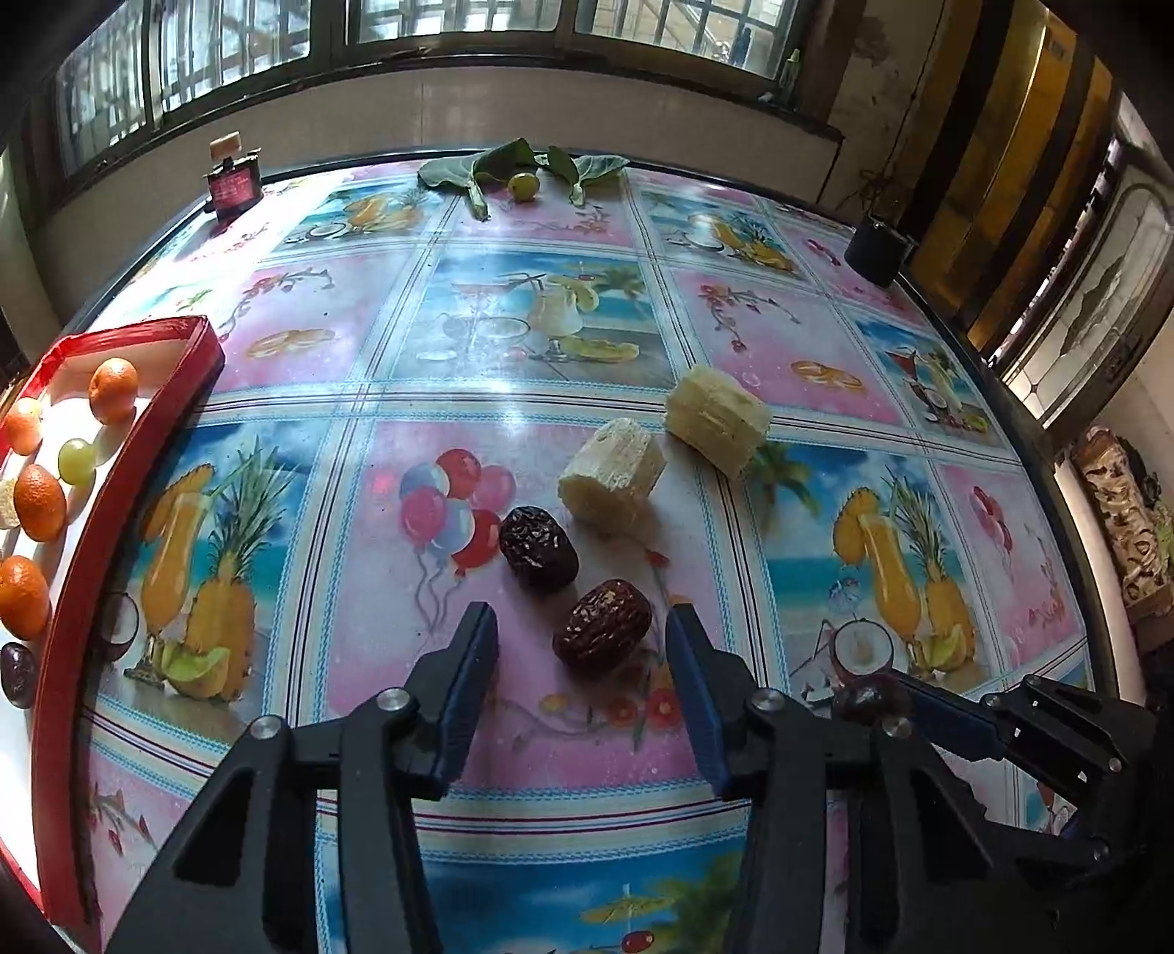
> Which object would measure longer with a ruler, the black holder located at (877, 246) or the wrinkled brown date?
the black holder
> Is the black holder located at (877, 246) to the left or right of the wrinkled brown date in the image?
right
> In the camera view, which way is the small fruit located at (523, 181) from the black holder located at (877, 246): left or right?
left
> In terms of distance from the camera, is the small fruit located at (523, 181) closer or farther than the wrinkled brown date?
farther
